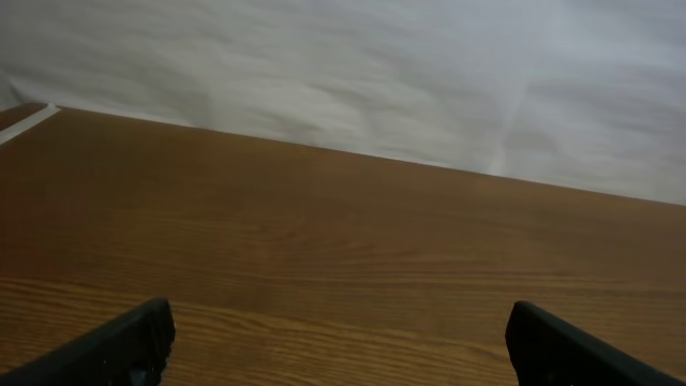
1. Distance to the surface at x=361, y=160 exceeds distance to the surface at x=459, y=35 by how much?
0.081 m
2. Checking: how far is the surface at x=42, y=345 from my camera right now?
0.252 m
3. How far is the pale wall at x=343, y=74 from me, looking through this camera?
0.582 m
